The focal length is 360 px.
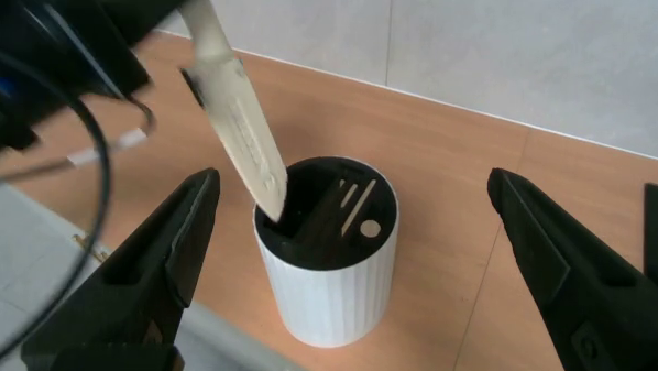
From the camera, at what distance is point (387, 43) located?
735 millimetres

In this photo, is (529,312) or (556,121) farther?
(556,121)

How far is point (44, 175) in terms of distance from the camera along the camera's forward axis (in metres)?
0.74

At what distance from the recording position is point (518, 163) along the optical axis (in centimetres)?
65.9

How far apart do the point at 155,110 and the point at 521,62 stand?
0.80m

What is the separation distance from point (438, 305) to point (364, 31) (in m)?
0.55

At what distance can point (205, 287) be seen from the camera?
53.0cm

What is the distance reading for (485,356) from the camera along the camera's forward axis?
44.4cm

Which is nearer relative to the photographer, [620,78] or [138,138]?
[620,78]

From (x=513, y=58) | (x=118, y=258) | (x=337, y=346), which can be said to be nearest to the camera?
(x=118, y=258)

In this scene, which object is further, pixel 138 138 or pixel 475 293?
pixel 138 138

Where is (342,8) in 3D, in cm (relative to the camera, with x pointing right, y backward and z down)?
(2.8, -73.2, -36.2)

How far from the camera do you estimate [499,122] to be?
0.70 metres

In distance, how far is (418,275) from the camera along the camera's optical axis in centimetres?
52.4

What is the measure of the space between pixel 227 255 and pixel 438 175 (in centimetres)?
39.6

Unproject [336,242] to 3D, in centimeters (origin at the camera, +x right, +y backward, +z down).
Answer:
(0.7, -34.5, 5.5)

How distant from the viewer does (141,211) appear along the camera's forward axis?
0.65 meters

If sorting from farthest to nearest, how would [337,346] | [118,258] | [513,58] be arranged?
[513,58] > [337,346] > [118,258]

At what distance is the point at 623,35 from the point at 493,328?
470 millimetres

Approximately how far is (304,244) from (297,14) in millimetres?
634

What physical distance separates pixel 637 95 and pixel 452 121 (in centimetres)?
29.1

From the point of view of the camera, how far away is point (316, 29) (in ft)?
2.63

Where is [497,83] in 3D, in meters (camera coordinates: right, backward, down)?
(0.317, -0.671, -0.192)
